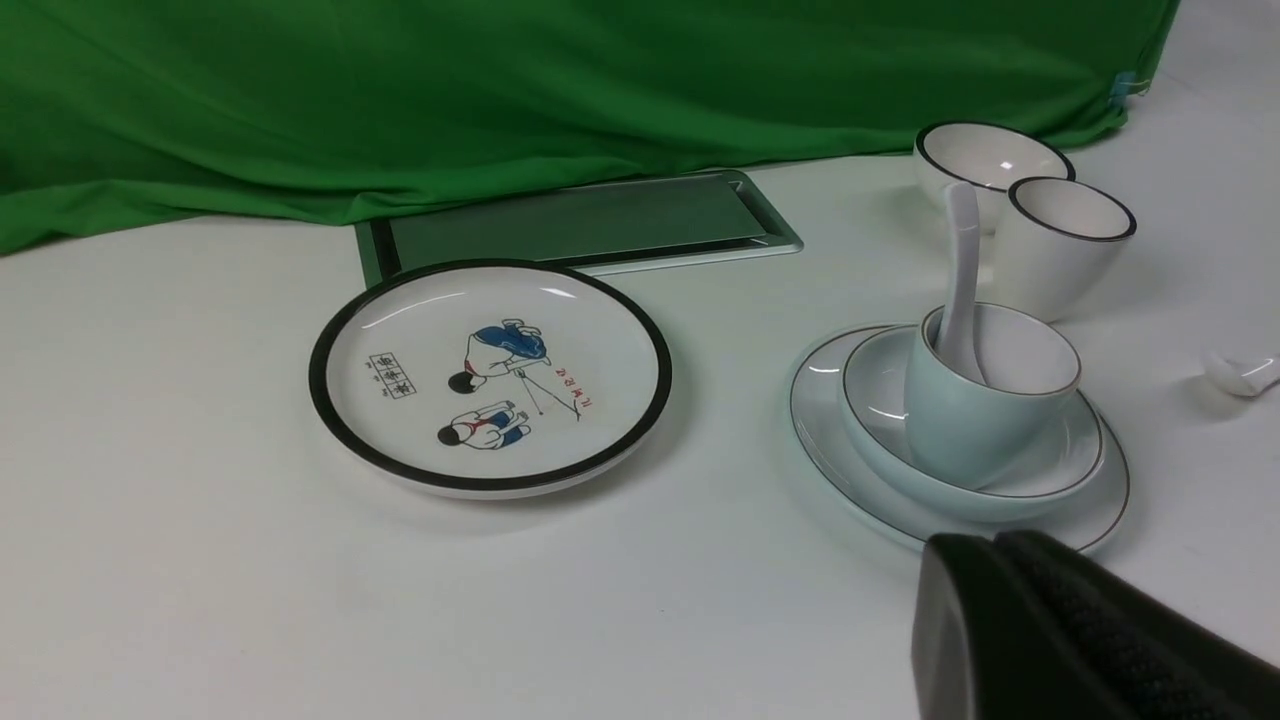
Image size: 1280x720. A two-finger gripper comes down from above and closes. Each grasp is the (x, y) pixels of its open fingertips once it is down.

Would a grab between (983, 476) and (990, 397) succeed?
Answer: Yes

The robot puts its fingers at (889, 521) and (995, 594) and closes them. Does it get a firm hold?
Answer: No

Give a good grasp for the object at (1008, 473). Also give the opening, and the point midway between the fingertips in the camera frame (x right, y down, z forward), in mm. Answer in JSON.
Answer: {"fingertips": [[909, 214], [977, 297]], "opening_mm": 71, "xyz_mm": [142, -56, 433]}

